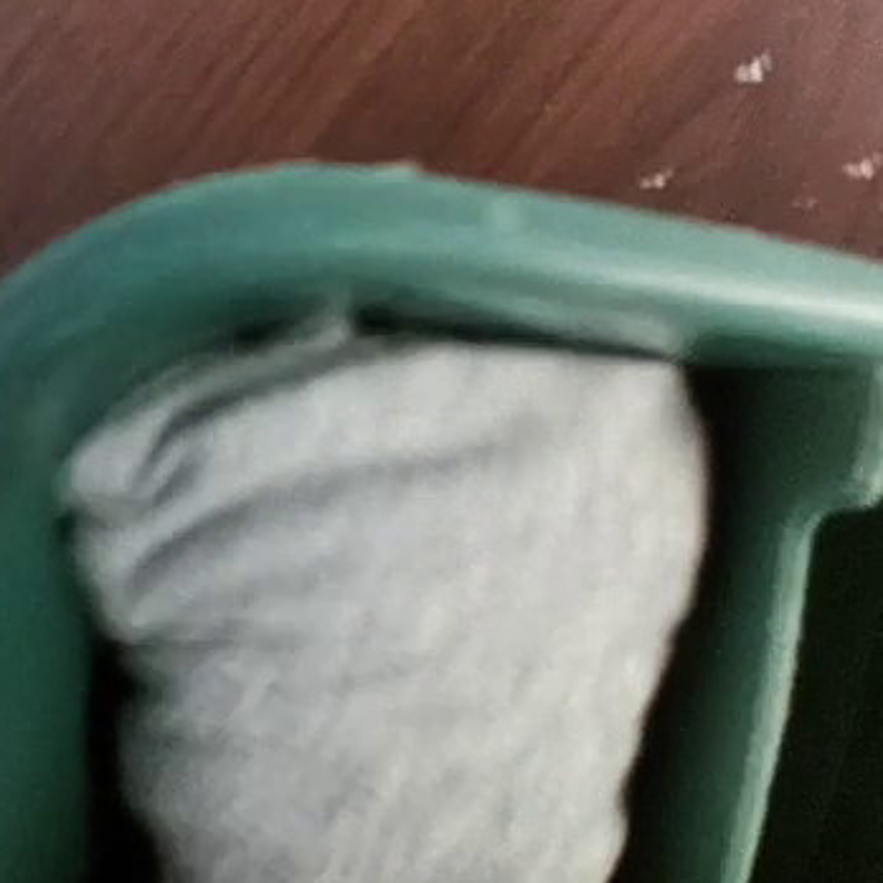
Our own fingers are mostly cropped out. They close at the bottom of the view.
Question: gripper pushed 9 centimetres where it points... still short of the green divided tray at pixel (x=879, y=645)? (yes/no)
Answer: No.

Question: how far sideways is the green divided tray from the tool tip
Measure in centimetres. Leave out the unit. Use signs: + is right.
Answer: +10.1

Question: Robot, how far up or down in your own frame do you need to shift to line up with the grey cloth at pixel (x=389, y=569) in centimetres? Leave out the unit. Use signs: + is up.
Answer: +5.2

